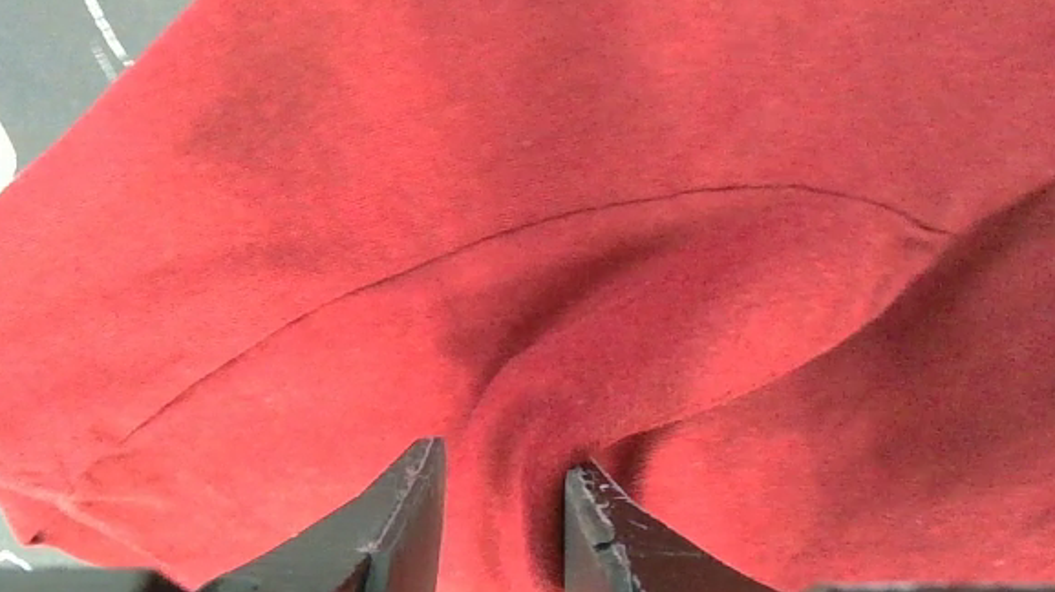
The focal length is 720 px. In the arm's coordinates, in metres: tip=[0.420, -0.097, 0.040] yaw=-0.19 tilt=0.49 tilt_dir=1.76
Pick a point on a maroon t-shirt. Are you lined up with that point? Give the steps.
Maroon t-shirt: pixel (712, 211)
Going straight down, the gripper lands at: (516, 421)
Gap right in the picture ≈ 0.038 m
Gap up in the picture ≈ 0.050 m
Picture right, in the arm's axes = (cos(yaw), sin(yaw)) = (cos(-0.19), sin(-0.19)) = (0.982, -0.189)
Picture up, in the arm's axes = (-sin(yaw), cos(yaw)) = (0.189, 0.982)
Move = gap right × picture right + gap up × picture up = 0.038 × (0.982, -0.189) + 0.050 × (0.189, 0.982) = (0.047, 0.042) m
Target = tip + move = (0.420, -0.097) + (0.047, 0.042) = (0.467, -0.055) m
Distance to move = √(0.047² + 0.042²) = 0.063 m
Lined up (within 0.02 m)? 0.063 ≥ 0.02, so no
